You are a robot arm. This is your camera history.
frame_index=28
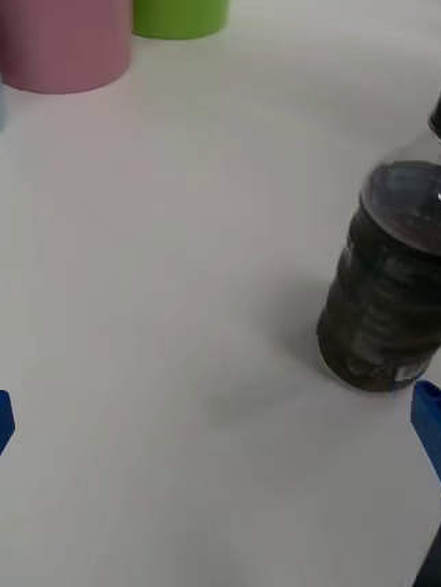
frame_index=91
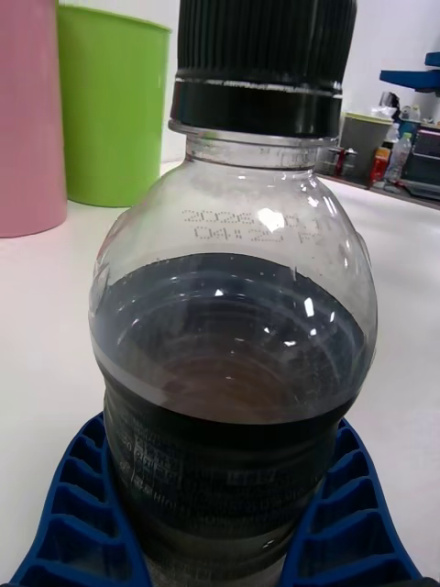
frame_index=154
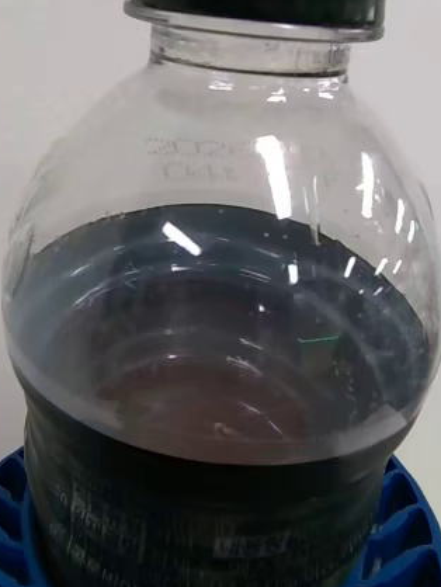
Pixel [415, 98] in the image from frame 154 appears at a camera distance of 29.5 cm.
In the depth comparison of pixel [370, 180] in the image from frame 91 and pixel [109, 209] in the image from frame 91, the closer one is pixel [109, 209] in the image from frame 91.
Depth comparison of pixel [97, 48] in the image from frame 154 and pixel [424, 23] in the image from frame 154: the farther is pixel [424, 23] in the image from frame 154.
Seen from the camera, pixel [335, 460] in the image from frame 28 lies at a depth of 29.4 cm.
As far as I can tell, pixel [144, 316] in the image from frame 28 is 34.5 cm from the camera.
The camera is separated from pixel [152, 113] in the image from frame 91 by 47.3 cm.
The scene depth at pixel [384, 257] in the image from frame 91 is 48.8 cm.
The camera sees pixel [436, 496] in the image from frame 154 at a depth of 41.9 cm.
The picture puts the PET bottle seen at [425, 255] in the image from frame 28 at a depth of 23.5 cm.
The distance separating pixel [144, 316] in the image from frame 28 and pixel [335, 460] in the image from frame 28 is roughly 14.2 cm.
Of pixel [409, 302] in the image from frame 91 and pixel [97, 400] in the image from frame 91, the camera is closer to pixel [97, 400] in the image from frame 91.
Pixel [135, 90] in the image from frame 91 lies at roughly 43.8 cm from the camera.
